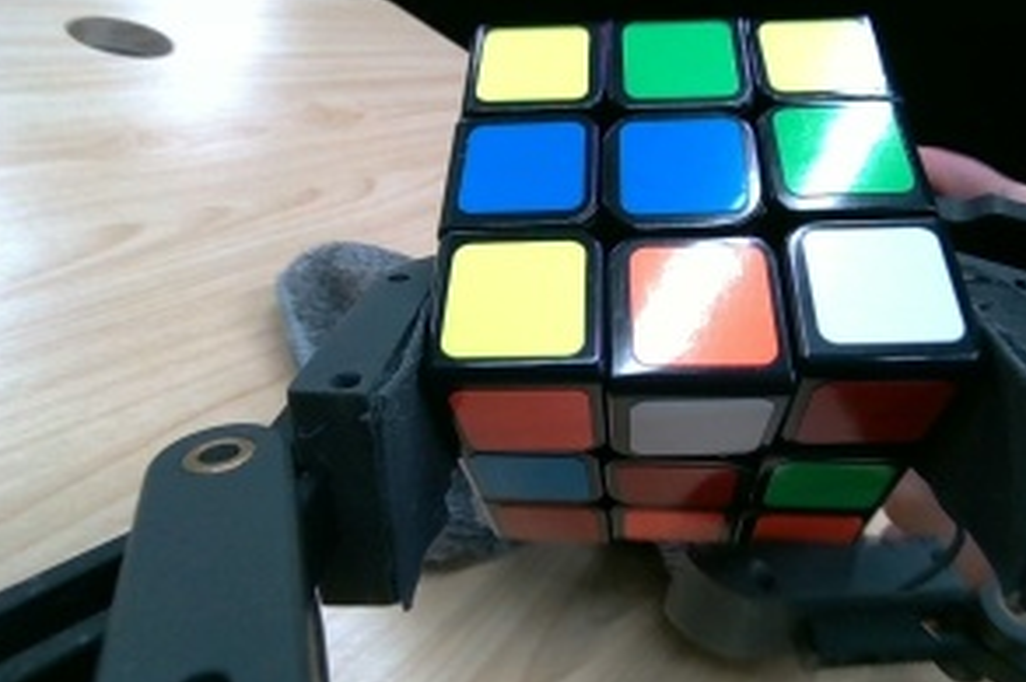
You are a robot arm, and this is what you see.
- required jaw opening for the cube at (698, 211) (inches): 2.2
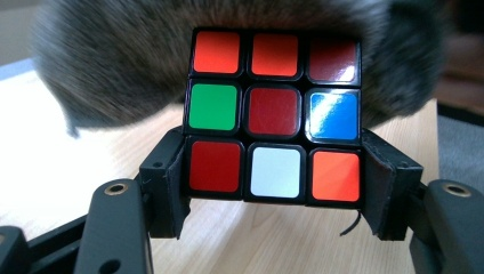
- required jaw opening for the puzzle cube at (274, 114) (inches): 2.3
